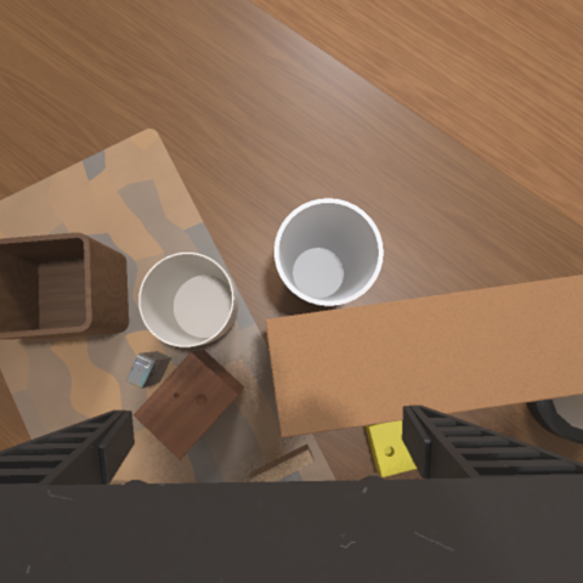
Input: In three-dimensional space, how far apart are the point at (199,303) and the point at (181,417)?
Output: Around 11.0 centimeters
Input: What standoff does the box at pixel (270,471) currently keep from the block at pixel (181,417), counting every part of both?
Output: Around 5.5 centimeters
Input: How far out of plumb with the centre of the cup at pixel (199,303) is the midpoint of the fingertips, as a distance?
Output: Around 9.0 centimeters
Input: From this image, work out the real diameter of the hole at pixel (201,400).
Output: Around 0.9 centimeters
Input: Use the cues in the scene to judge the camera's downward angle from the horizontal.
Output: Around 84 deg
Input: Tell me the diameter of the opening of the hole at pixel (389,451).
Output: Around 0.9 centimeters
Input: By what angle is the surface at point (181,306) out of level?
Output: Around 0 deg
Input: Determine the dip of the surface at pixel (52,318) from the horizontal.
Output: Around 0 deg
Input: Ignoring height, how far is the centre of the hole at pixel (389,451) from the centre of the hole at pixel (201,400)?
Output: Around 16.5 centimeters
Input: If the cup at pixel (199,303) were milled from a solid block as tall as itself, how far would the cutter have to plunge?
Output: Around 7.4 centimeters
